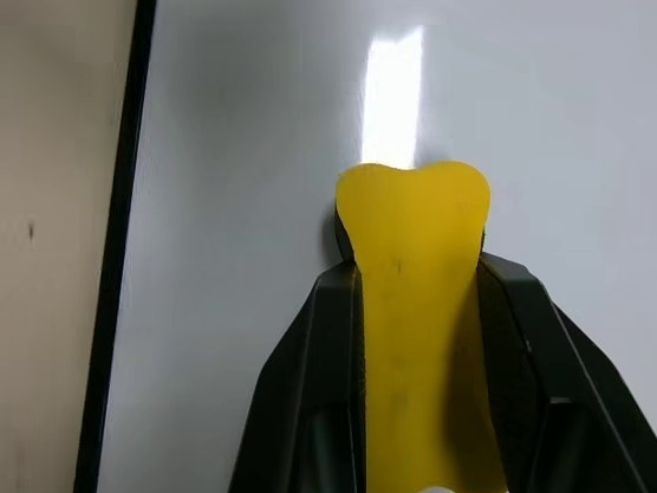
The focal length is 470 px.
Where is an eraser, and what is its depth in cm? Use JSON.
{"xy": [418, 304], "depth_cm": 9.1}
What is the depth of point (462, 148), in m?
0.128
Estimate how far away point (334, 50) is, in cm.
12.4
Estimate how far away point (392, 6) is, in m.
0.128
